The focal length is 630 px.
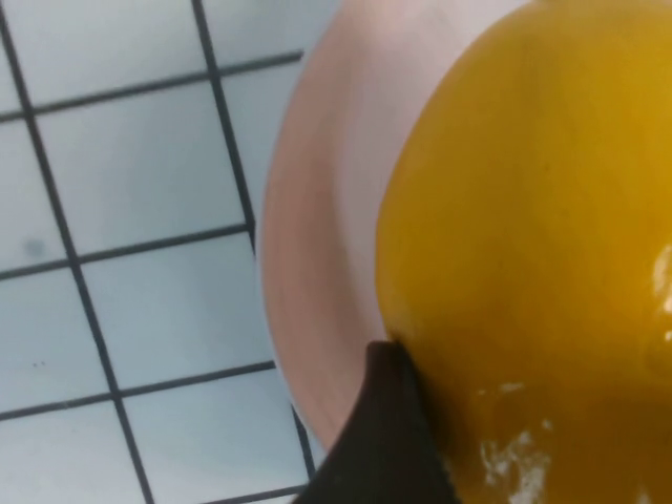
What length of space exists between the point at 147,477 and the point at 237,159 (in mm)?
100

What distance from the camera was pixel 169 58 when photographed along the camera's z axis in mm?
166

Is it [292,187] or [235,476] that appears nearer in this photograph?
[292,187]

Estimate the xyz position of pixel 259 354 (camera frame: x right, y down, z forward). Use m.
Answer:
(-0.021, 0.027, 0.182)

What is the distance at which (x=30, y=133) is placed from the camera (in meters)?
0.171

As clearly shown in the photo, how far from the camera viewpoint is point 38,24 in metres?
0.166

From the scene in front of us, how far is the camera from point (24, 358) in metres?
0.185

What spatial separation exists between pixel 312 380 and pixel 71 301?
0.238ft

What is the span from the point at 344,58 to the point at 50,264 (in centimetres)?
9.9

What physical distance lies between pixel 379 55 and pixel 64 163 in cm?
8.9

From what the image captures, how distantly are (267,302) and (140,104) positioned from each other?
0.063 meters

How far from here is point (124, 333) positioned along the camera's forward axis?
0.598 feet

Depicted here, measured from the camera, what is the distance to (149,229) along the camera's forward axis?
0.175 m

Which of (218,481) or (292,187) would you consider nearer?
(292,187)

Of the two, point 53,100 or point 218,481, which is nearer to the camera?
point 53,100

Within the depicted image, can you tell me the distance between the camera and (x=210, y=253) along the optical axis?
0.176 meters

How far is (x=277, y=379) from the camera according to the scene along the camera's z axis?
0.602ft

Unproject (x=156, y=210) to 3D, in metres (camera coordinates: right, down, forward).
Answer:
(-0.048, -0.014, 0.174)

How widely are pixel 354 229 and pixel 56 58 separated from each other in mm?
90

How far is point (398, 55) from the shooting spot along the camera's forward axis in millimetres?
159

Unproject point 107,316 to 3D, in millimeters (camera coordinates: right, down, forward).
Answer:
(-64, 16, 181)
